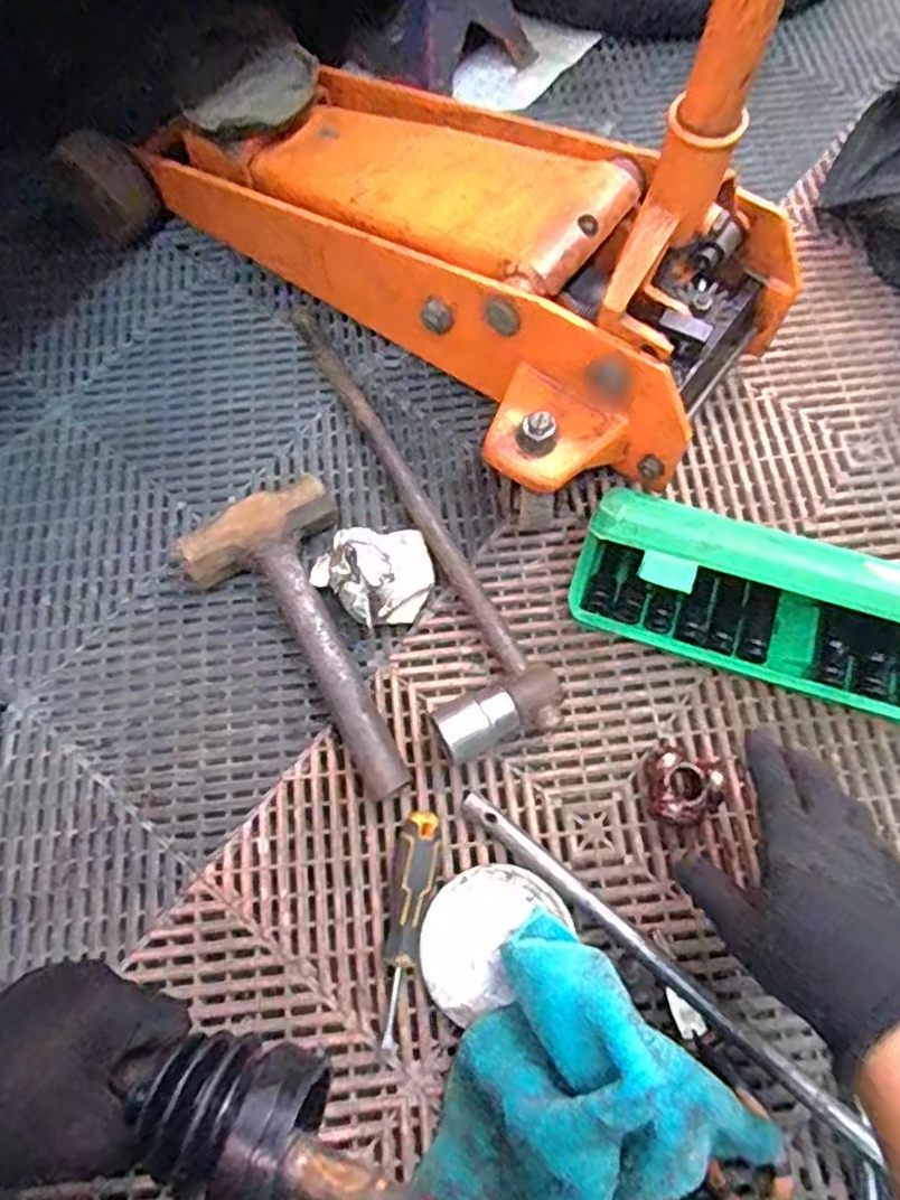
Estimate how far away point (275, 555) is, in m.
0.537
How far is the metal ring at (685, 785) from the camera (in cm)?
52.6
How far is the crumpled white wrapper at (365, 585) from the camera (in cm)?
57.4
